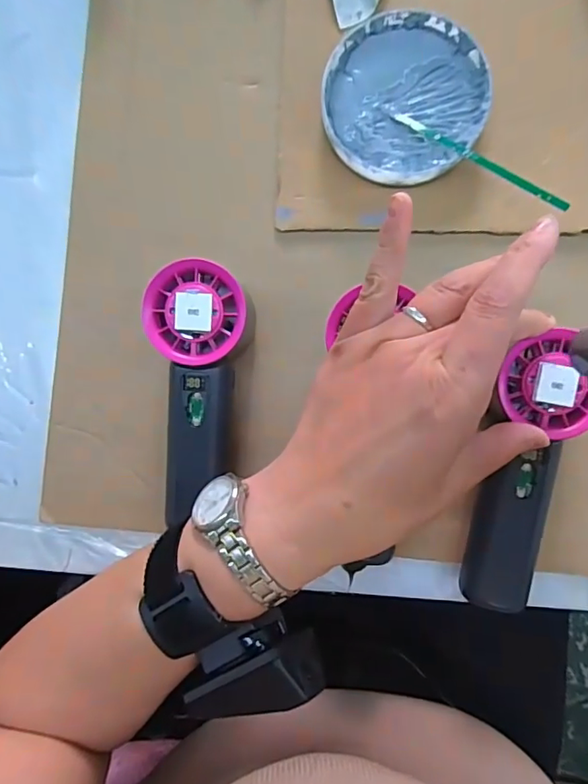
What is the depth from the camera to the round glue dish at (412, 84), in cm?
32.2
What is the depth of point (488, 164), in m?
0.302
